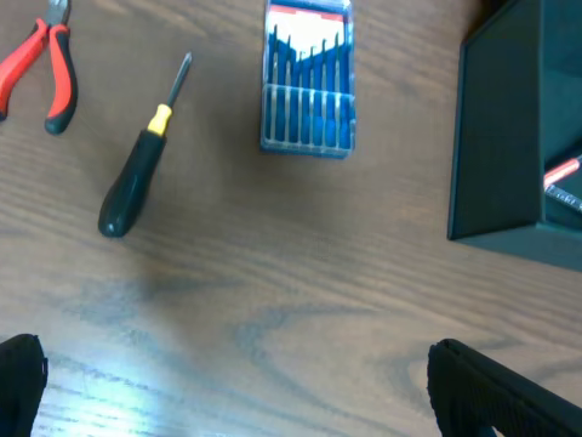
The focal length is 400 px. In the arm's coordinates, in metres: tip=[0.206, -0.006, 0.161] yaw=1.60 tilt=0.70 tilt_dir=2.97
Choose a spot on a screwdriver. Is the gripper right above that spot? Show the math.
Screwdriver: at (126, 198)
Spot straight below the gripper: (194, 327)
Offset right in the picture ≈ -0.048 m
Offset up in the picture ≈ 0.082 m
Picture right, in the arm's axes = (cos(yaw), sin(yaw)) = (cos(1.60), sin(1.60)) = (-0.029, 1.000)
Picture up, in the arm's axes = (-sin(yaw), cos(yaw)) = (-1.000, -0.029)
Move = offset right × picture right + offset up × picture up = -0.048 × (-0.029, 1.000) + 0.082 × (-1.000, -0.029) = (-0.081, -0.050) m
New position = tip + move = (0.206, -0.006) + (-0.081, -0.050) = (0.125, -0.056) m
Distance to move = √((-0.081)² + (-0.050)²) = 0.095 m
Lined up (within 0.02 m)? 0.095 ≥ 0.02, so no
